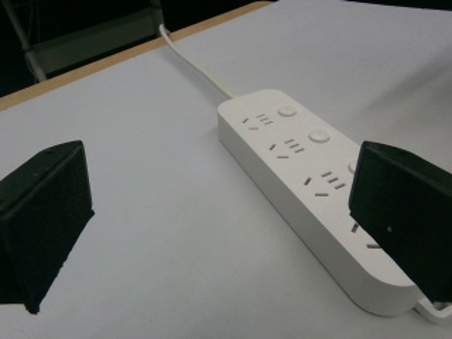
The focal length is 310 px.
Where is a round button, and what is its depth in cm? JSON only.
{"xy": [318, 136], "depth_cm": 23.2}
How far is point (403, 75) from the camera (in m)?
0.350
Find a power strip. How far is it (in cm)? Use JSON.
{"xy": [293, 153], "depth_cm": 22.4}
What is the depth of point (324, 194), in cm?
19.1
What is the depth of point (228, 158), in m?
0.277
